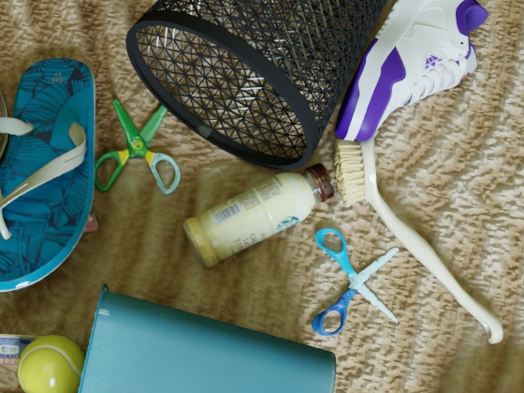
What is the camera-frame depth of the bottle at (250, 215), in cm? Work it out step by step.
Opposite edges: (192, 246), (330, 176)
True size parallel to the image plane ≈ 16.3 cm
Apparent size = √((330 − 192)² + (246 − 176)²) = 155 px
Focal length ≈ 860 px
Depth = focal length × true size / apparent size = 860 × 16.3 / 155 = 90.4 cm
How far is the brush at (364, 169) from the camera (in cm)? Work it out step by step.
Opposite edges: (350, 141), (493, 344)
True size parallel to the image plane ≈ 26.3 cm
Apparent size = √((493 − 350)² + (344 − 141)²) = 248 px
Depth = focal length × true size / apparent size = 860 × 26.3 / 248 = 91.2 cm
